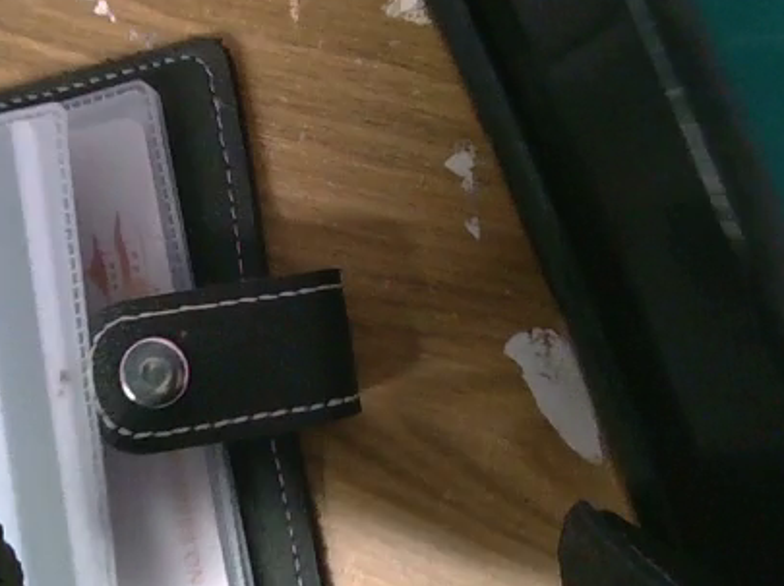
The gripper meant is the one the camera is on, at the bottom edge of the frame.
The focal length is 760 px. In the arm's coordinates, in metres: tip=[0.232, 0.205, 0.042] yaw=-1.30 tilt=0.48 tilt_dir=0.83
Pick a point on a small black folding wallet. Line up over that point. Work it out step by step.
Small black folding wallet: at (2, 304)
Where the gripper would land: (341, 485)
Gap right in the image ~ -0.052 m
Gap up in the image ~ 0.031 m
Image right, in the arm's axes = (cos(yaw), sin(yaw)) = (cos(-1.30), sin(-1.30)) = (0.267, -0.964)
Image up, in the arm's axes = (-sin(yaw), cos(yaw)) = (0.964, 0.267)
Move = gap right * image right + gap up * image up = -0.052 * (0.267, -0.964) + 0.031 * (0.964, 0.267) = (0.016, 0.058) m
Target = tip + move = (0.232, 0.205) + (0.016, 0.058) = (0.248, 0.263) m
Distance to move = sqrt(0.016**2 + 0.058**2) = 0.060 m
Already lined up (within 0.02 m)? 0.060 >= 0.02, so no
